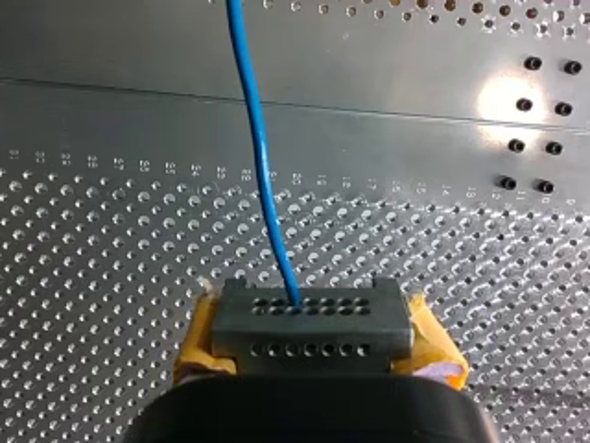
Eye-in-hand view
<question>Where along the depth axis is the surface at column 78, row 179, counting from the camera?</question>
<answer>Roughly 17.4 inches.</answer>
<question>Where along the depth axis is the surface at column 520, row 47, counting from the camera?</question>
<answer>Roughly 16.2 inches.</answer>
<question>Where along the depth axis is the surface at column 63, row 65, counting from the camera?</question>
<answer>Roughly 16.5 inches.</answer>
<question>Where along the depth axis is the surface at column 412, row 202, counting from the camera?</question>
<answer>Roughly 17.6 inches.</answer>
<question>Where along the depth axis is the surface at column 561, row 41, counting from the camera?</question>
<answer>Roughly 16.2 inches.</answer>
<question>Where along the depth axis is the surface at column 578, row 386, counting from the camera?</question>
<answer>Roughly 19.4 inches.</answer>
